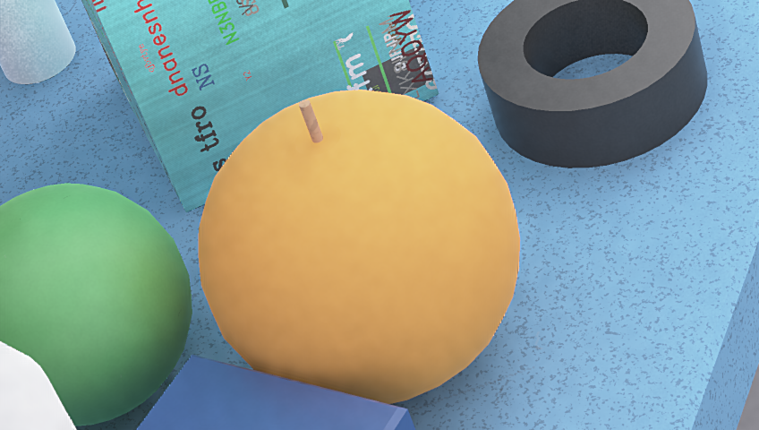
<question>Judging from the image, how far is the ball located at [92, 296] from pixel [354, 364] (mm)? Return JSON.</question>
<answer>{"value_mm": 63}</answer>
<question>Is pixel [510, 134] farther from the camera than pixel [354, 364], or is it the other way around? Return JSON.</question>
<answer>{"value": "pixel [510, 134]"}</answer>
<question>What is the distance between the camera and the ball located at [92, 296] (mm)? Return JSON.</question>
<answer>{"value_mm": 481}</answer>
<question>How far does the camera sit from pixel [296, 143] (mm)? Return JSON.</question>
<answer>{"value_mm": 467}</answer>
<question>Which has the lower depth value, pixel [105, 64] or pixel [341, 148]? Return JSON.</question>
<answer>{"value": "pixel [341, 148]"}</answer>
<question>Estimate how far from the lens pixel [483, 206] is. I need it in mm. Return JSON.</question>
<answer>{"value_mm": 466}</answer>
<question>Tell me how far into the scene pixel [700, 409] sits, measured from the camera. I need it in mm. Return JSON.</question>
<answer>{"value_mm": 475}</answer>
